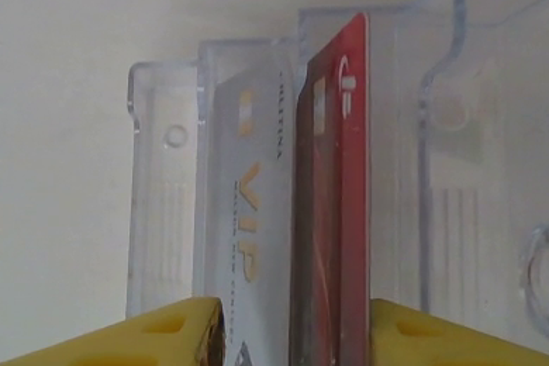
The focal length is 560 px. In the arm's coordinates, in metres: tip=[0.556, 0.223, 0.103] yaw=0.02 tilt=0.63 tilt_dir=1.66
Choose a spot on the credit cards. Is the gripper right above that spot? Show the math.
Credit cards: pixel (334, 210)
Going straight down, the gripper lands at: (300, 272)
Error right in the picture ≈ 0.007 m
Error up in the picture ≈ 0.019 m
Picture right, in the arm's axes = (cos(yaw), sin(yaw)) = (cos(0.02), sin(0.02)) = (1.000, 0.020)
Picture up, in the arm's axes = (-sin(yaw), cos(yaw)) = (-0.020, 1.000)
Move = error right * picture right + error up * picture up = 0.007 * (1.000, 0.020) + 0.019 * (-0.020, 1.000) = (0.007, 0.019) m
New position = tip + move = (0.556, 0.223) + (0.007, 0.019) = (0.563, 0.242) m
Length of the move = sqrt(0.007^2 + 0.019^2) = 0.02025 m
Lined up (within 0.02 m)? 0.02025 >= 0.02, so no
